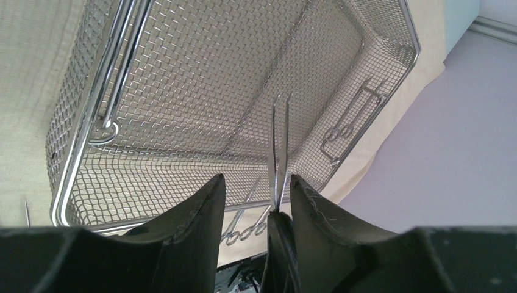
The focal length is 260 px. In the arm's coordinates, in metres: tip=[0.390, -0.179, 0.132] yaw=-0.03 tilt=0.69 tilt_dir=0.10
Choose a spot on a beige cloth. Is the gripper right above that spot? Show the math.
Beige cloth: at (38, 22)
Where the gripper would land: (166, 91)
Gap right in the picture ≈ -0.055 m
Gap up in the picture ≈ 0.066 m
Picture right, in the arm's axes = (cos(yaw), sin(yaw)) = (cos(-0.03), sin(-0.03)) = (1.000, -0.030)
Picture up, in the arm's axes = (-sin(yaw), cos(yaw)) = (0.030, 1.000)
Move = gap right × picture right + gap up × picture up = -0.055 × (1.000, -0.030) + 0.066 × (0.030, 1.000) = (-0.053, 0.068) m
Target = tip + move = (0.390, -0.179) + (-0.053, 0.068) = (0.337, -0.111) m
Distance to move = √((-0.053)² + 0.068²) = 0.086 m
Lined up (within 0.02 m)? 0.086 ≥ 0.02, so no
